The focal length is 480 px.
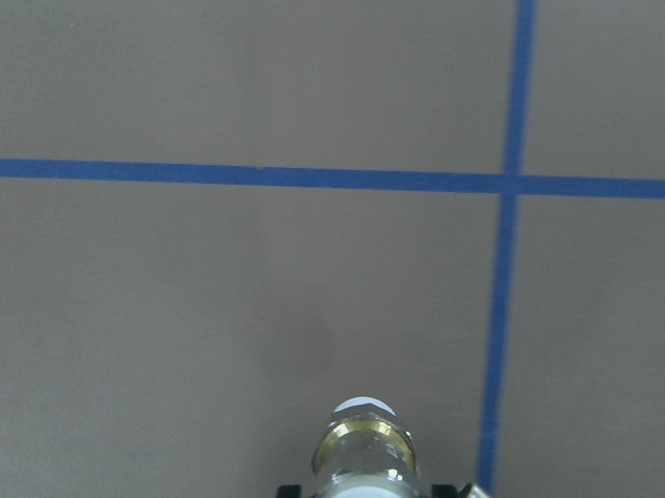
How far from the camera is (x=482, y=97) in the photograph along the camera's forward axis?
9.97 inches

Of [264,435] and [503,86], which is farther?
[264,435]

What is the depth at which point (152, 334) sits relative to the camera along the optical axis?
0.886 feet

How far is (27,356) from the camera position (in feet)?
0.898

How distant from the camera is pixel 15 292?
0.270 meters

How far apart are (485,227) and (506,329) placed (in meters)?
0.057

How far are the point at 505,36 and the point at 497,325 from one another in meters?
0.153

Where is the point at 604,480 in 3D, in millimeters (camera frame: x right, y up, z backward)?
(153, -130, -270)

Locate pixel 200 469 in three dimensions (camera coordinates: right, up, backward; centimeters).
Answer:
(-7.6, -12.6, -27.7)

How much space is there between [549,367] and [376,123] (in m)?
0.163

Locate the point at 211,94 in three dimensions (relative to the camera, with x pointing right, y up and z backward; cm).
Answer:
(-6.5, 8.3, -25.7)

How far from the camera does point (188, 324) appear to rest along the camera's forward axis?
269 millimetres

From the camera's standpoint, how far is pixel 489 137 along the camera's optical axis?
255mm

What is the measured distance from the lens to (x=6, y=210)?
0.267 metres

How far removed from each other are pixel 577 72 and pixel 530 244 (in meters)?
0.093

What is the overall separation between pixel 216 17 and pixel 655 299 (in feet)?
0.916

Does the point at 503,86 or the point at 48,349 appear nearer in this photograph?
the point at 503,86

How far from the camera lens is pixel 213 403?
0.273 meters

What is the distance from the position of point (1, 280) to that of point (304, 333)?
0.569 feet

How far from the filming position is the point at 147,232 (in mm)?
265
